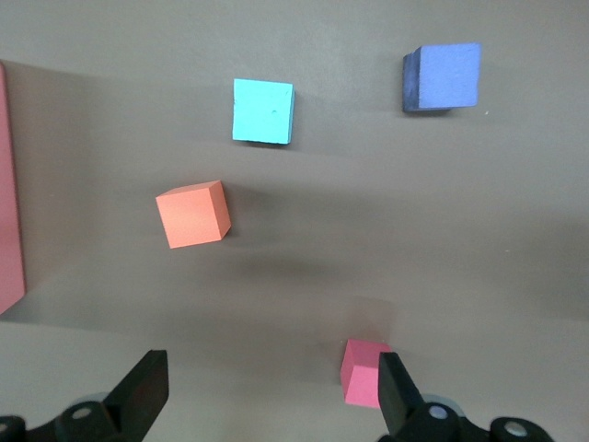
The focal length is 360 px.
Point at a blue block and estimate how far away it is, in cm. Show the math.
Location: (440, 73)
Opposite edges: (403, 79), (478, 74)
Apparent size = sqrt((478 - 403)^2 + (79 - 74)^2) = 75 px
Actual size: about 7.6 cm
Depth = focal length * actual size / apparent size = 360 * 7.6 / 75 = 36.5 cm
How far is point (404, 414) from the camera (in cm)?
11.4
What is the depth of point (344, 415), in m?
0.537
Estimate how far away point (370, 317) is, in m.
0.491
